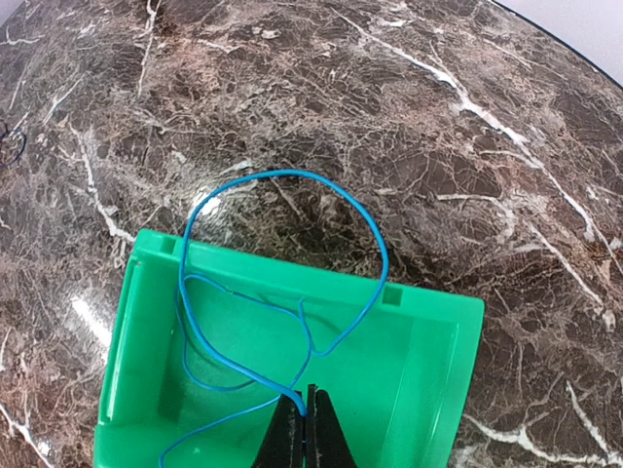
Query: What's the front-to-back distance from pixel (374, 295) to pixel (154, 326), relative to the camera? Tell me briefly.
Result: By about 2.6 in.
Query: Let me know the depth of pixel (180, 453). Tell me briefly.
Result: Around 6.0 in.
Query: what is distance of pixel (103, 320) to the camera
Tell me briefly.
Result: Around 8.2 in.
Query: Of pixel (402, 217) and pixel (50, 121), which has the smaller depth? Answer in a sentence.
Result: That's pixel (402, 217).
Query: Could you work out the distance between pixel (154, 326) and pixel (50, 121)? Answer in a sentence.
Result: It comes to 10.5 in.
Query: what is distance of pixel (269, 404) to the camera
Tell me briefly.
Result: 7.1 in from the camera.
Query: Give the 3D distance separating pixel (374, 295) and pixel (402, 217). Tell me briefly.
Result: ~3.9 in
